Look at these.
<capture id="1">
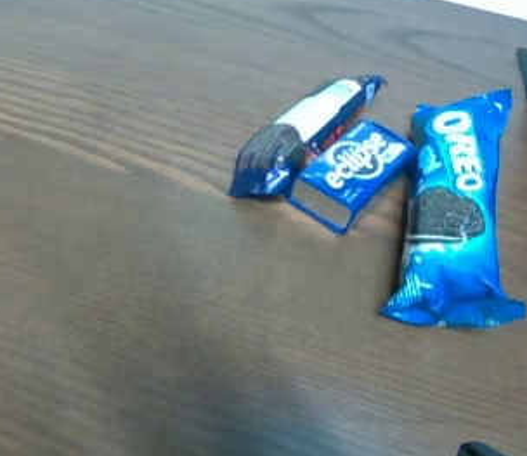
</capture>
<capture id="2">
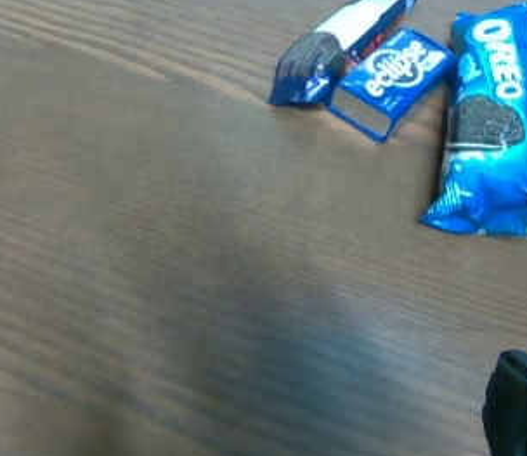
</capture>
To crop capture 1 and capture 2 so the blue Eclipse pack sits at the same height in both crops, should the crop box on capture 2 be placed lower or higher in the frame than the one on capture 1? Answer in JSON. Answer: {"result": "higher"}
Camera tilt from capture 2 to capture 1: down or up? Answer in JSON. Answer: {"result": "up"}
